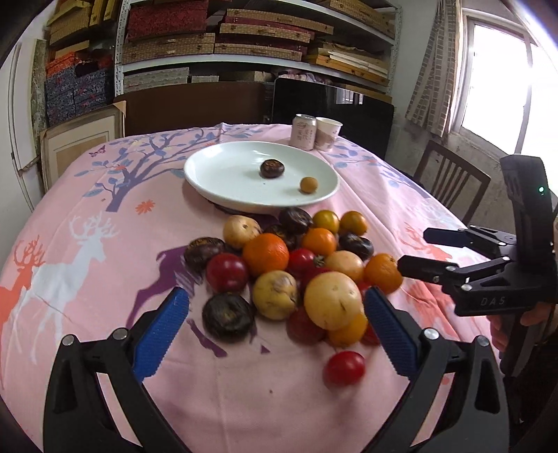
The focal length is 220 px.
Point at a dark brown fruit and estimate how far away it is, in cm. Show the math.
Location: (272, 169)
Edges: (259, 169), (284, 169)
Apparent span = 284 - 259 = 25 px
Physical span ≈ 4.3 cm
Depth = focal length × physical span / apparent span = 220 × 4.3 / 25 = 37.8 cm
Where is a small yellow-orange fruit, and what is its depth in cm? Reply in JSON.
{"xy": [309, 185], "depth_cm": 32.7}
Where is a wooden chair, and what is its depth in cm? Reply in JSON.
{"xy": [450, 181], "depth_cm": 70.0}
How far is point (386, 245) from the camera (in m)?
0.267
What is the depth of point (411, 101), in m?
1.147
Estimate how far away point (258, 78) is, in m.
1.073
